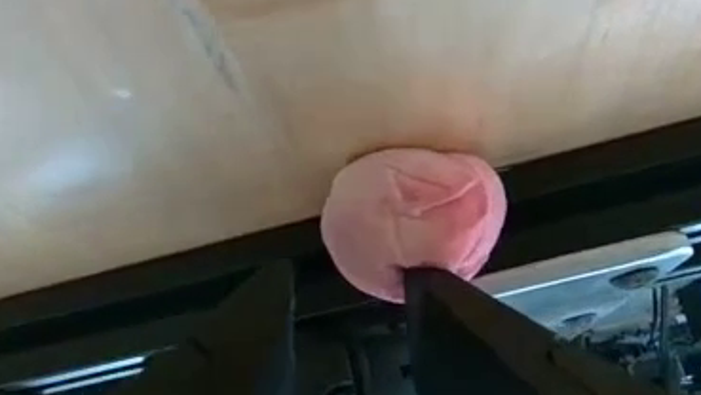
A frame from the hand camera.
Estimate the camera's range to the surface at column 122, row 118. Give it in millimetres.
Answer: The surface at column 122, row 118 sits about 89 millimetres away.
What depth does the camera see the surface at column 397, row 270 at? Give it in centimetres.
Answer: About 11.3 centimetres.
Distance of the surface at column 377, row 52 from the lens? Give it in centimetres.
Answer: Roughly 8.5 centimetres from the viewpoint.
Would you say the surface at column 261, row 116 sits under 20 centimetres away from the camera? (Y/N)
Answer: Y.
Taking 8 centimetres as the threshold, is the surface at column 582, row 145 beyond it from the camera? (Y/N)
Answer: Y.
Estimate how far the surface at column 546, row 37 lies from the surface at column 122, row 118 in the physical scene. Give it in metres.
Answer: Best guess: 0.063 metres.
